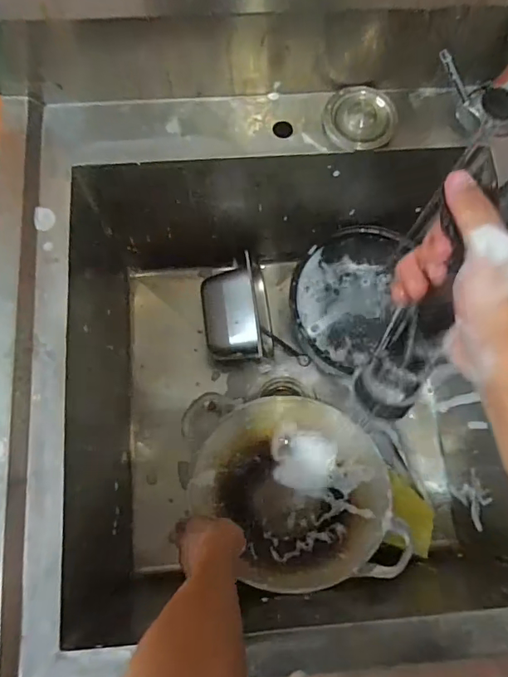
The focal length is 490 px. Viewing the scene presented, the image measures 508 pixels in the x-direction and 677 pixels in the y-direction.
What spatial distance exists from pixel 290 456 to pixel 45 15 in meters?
0.64

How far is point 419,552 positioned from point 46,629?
1.658 ft

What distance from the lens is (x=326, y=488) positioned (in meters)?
0.75

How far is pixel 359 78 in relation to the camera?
0.62m

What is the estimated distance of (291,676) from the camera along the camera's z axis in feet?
1.45

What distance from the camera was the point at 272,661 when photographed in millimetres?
447

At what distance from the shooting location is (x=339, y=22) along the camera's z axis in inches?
23.09

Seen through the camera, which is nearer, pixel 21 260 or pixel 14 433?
pixel 14 433

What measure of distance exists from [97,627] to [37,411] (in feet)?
0.84

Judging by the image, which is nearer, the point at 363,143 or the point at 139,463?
the point at 363,143

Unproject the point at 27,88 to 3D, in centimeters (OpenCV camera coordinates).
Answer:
(-26.9, -29.7, 57.9)

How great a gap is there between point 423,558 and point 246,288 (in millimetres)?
475

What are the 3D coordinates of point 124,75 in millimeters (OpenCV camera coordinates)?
(-155, -313, 582)

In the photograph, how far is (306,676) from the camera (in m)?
0.44

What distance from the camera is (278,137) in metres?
0.59

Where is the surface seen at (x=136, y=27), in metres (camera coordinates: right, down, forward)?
(-0.134, -0.355, 0.556)

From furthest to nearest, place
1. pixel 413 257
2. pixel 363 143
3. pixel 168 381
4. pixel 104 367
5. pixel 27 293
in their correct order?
pixel 168 381 → pixel 104 367 → pixel 363 143 → pixel 27 293 → pixel 413 257

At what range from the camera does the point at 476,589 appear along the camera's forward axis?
733mm

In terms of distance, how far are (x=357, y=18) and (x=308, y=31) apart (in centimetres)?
6.0

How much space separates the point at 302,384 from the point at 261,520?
0.740ft

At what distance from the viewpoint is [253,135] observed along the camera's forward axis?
59.9cm

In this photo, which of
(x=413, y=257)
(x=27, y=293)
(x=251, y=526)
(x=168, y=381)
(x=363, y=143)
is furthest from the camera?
(x=168, y=381)
